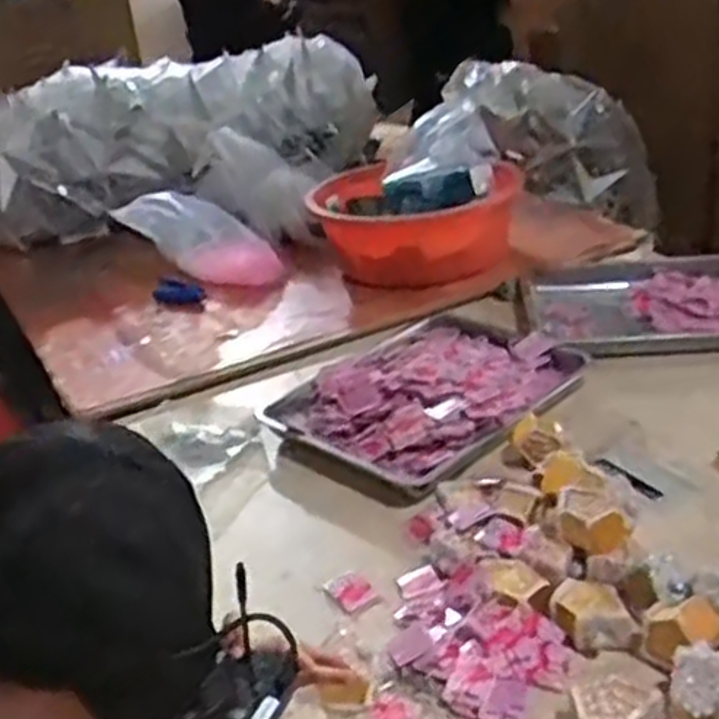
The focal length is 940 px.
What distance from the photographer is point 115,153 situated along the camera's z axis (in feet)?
7.277

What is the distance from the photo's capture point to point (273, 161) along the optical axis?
2.223 m

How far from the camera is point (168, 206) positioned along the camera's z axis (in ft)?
6.181

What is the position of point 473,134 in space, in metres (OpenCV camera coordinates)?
(0.234, -0.460, 1.930)

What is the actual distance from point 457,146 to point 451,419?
808mm

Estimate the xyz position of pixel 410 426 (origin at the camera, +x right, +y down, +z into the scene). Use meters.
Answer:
(0.072, 0.094, 1.315)

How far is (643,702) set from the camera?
842mm

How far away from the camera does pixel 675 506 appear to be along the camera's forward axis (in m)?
1.167

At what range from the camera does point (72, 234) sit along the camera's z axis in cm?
228.9

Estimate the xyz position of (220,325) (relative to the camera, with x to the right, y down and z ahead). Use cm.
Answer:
(-26.4, -6.3, 182.0)

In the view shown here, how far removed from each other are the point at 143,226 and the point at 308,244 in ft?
1.127

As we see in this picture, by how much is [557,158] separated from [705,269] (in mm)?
843

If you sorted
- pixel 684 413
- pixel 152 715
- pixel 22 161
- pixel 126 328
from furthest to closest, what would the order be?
1. pixel 22 161
2. pixel 126 328
3. pixel 684 413
4. pixel 152 715

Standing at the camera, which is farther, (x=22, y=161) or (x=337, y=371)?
(x=22, y=161)

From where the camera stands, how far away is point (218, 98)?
91.02 inches

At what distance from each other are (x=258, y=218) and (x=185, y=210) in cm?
32.7

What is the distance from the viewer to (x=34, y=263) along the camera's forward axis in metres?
2.318

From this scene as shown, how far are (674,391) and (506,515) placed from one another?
0.456 meters

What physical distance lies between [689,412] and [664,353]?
0.113 m

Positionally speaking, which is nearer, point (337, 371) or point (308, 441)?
point (308, 441)

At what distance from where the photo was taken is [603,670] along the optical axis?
952mm

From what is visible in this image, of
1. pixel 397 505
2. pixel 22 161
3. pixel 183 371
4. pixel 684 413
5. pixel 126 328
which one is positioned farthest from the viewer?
pixel 22 161

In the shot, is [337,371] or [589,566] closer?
[589,566]
